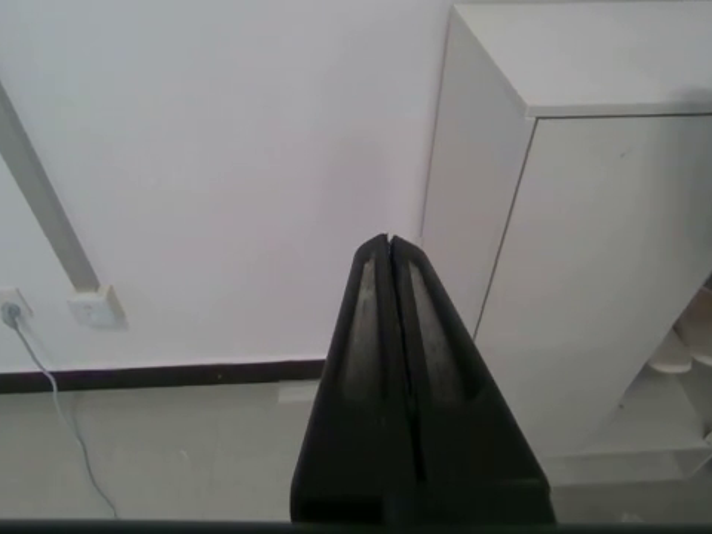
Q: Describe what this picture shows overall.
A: A dark gripper with its two jaws close together points into a room with a plain wall. A cabinet stands on the right, with some rounded objects on an open shelf at its side. On the left, a cable runs down from a wall socket to the floor.
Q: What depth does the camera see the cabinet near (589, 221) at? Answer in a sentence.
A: Its depth is about 49.4 cm.
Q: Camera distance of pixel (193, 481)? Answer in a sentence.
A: It's about 104.4 cm away.
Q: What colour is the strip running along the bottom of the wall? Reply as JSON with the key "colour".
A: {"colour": "dark brown"}
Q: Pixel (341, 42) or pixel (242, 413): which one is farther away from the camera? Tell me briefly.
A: Pixel (242, 413), I'd say.
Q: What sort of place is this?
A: Indoors, in a room with a smooth floor
